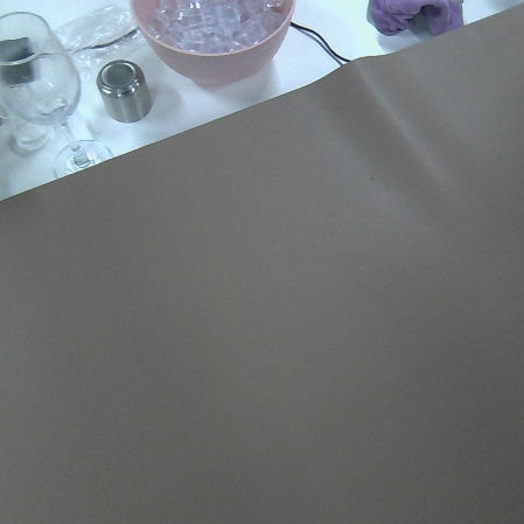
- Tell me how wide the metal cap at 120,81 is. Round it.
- 5 centimetres wide.
